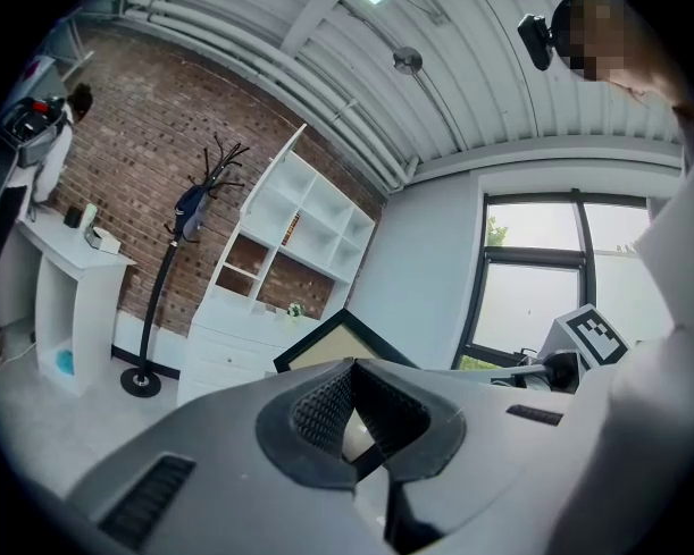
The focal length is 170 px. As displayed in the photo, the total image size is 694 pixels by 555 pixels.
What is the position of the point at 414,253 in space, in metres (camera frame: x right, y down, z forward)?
(0.664, -0.239, 1.626)

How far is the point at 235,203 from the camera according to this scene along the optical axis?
3.917ft

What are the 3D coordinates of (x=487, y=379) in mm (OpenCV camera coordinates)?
(93, 68, 83)

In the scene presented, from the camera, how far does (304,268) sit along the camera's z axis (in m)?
1.61

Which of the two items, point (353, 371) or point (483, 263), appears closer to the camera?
point (353, 371)

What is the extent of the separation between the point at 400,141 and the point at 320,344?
7.727 feet

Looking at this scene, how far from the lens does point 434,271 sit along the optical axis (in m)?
1.40

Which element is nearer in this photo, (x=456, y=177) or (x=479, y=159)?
(x=479, y=159)

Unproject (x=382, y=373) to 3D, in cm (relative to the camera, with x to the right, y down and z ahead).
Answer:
(1.9, 5.3, 8.6)

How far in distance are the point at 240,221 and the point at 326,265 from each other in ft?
2.36

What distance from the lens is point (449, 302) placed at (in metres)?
1.21

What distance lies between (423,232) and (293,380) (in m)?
1.84

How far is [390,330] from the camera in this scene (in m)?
1.49

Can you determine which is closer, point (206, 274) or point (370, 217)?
point (206, 274)

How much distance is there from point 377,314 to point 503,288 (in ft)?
3.89

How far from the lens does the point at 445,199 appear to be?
1.58 meters

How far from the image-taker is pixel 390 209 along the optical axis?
2149 millimetres

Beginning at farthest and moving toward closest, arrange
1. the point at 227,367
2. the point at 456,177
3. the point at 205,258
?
the point at 456,177
the point at 205,258
the point at 227,367

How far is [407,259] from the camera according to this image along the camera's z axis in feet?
5.44

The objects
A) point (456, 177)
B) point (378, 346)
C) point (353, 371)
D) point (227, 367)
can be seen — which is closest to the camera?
point (353, 371)

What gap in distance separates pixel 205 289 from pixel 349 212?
136.6cm

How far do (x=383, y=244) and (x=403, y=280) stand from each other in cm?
58.8

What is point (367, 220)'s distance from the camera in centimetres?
166.2
